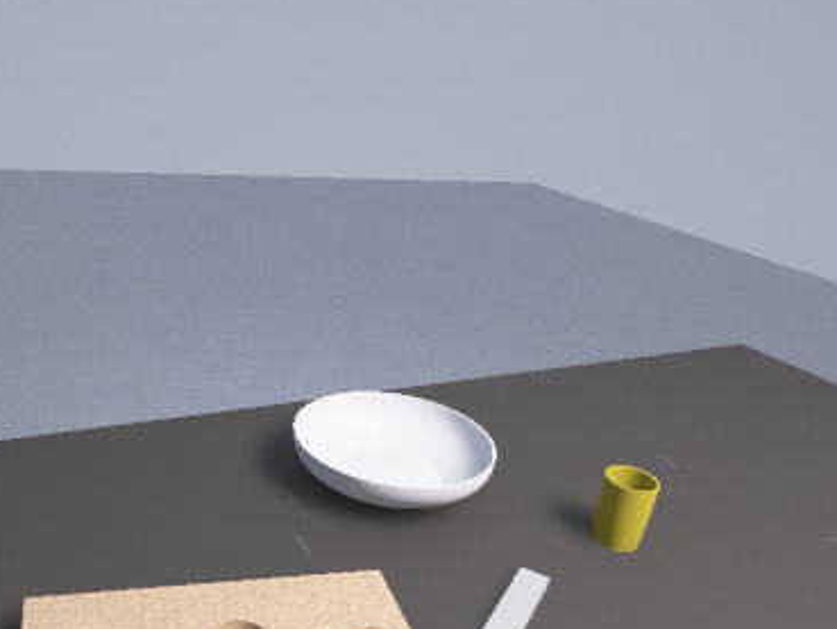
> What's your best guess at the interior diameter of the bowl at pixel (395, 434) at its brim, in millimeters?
153 millimetres
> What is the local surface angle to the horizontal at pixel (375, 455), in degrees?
3 deg
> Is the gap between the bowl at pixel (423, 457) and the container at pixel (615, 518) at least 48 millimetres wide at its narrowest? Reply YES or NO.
YES
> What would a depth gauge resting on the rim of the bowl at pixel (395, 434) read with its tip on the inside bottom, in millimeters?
35 millimetres
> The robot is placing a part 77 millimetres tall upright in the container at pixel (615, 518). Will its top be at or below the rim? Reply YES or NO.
NO
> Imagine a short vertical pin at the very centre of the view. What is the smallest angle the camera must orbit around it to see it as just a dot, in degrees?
72 deg
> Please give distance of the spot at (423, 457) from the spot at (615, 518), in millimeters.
163 millimetres
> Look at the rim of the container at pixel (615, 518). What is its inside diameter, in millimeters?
35 millimetres
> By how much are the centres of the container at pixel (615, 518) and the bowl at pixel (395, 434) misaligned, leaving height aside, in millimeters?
176 millimetres
